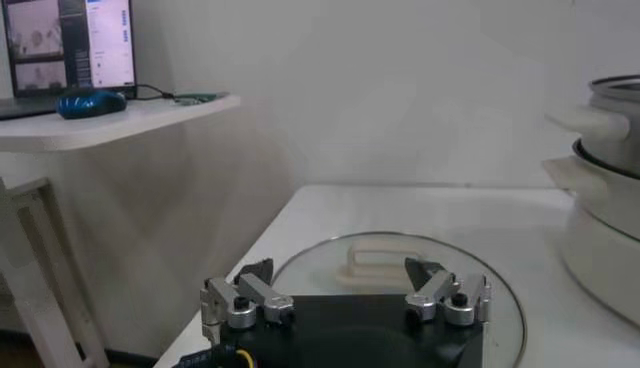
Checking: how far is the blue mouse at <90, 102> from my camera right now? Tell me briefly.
The camera sees the blue mouse at <90, 102> at a depth of 16.8in.
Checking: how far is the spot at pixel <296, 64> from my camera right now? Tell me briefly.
The camera sees the spot at pixel <296, 64> at a depth of 26.8in.
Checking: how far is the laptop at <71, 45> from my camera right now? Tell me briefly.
The camera sees the laptop at <71, 45> at a depth of 28.1in.
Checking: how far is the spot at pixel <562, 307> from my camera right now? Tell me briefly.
The camera sees the spot at pixel <562, 307> at a depth of 13.7in.
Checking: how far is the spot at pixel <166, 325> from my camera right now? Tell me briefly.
The camera sees the spot at pixel <166, 325> at a depth of 42.2in.
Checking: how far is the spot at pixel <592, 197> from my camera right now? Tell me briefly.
The camera sees the spot at pixel <592, 197> at a depth of 12.9in.
